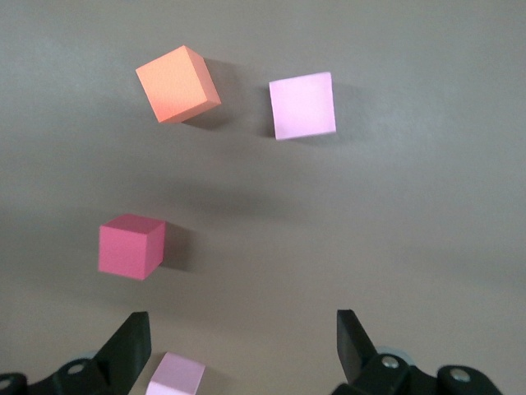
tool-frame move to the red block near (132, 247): Left: 5.8 inches, down: 1.0 inches, forward: 8.7 inches.
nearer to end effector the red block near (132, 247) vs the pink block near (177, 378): The red block.
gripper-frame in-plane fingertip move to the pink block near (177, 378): Left: 4.4 inches, down: 9.0 inches.
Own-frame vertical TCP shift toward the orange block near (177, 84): Up.
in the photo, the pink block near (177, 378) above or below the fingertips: Below.
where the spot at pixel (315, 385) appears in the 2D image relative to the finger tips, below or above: Below.
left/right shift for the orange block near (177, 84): Left: 3.1 inches.
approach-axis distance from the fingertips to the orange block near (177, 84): 7.4 inches.
